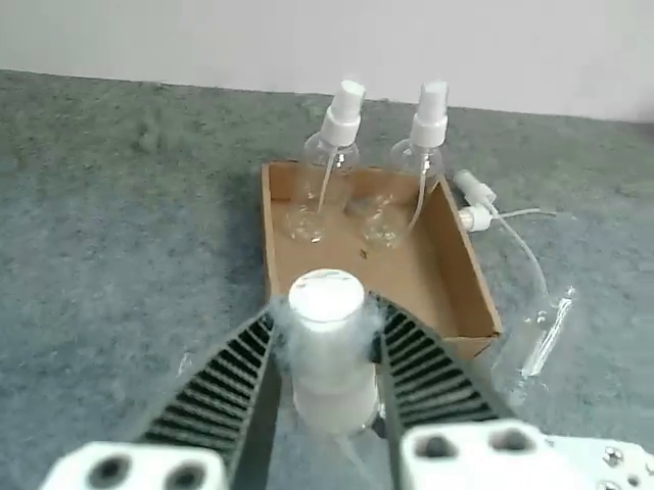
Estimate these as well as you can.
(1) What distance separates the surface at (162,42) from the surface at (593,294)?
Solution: 0.527 metres
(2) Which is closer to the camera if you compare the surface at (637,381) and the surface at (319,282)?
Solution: The surface at (319,282)
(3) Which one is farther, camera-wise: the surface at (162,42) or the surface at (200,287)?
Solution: The surface at (162,42)
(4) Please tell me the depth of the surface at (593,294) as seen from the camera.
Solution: 0.451 metres
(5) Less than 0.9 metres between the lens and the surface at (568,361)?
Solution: Yes
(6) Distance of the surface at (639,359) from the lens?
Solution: 0.415 metres
